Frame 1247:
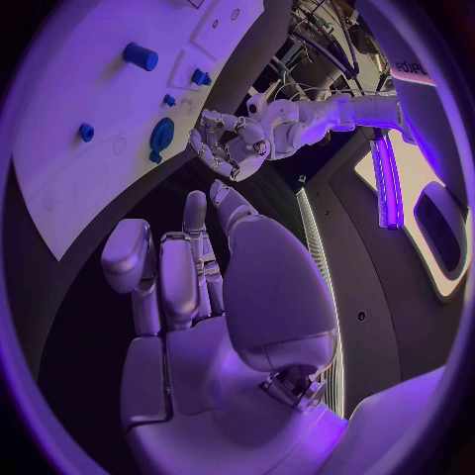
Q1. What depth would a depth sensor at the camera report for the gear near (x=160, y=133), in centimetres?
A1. 20

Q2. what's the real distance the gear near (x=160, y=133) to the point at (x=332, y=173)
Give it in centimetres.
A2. 313

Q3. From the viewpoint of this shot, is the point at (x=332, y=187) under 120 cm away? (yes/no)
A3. No

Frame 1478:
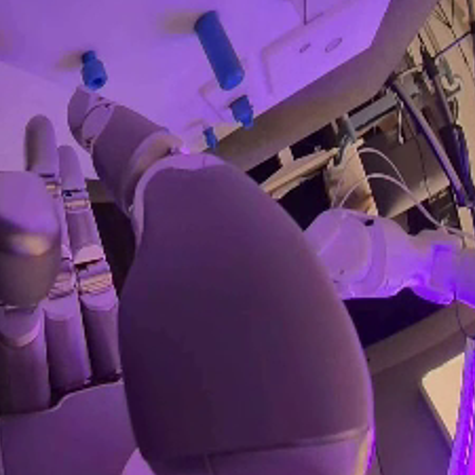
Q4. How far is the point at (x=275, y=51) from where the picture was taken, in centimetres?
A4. 25

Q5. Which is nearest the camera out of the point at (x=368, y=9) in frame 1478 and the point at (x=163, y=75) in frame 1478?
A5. point at (x=163, y=75) in frame 1478

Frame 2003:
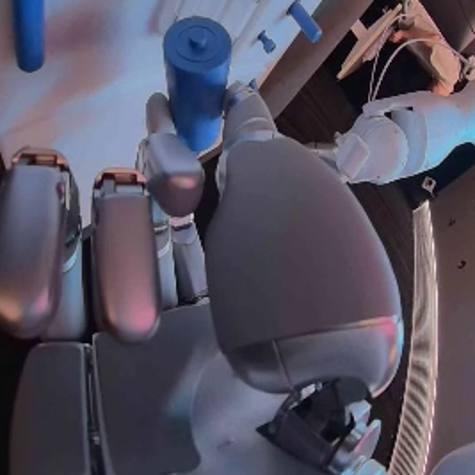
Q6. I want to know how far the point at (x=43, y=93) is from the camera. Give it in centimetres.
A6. 10

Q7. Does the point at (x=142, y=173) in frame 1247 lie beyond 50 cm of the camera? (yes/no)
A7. No

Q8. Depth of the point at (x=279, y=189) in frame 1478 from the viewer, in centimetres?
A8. 194

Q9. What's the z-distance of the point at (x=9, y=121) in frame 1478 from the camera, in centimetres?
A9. 14

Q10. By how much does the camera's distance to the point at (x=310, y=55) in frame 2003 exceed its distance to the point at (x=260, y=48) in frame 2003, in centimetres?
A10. 24

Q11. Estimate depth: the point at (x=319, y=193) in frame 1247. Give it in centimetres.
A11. 237

